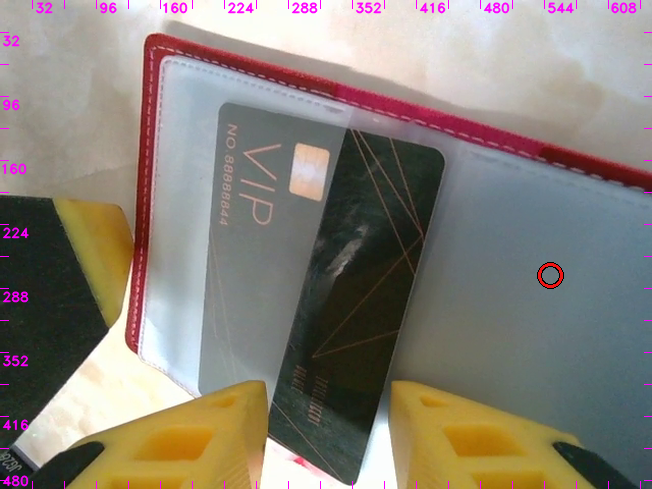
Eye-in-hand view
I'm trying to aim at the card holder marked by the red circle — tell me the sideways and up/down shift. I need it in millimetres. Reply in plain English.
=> 42 millimeters right and 35 millimeters up, roughly.
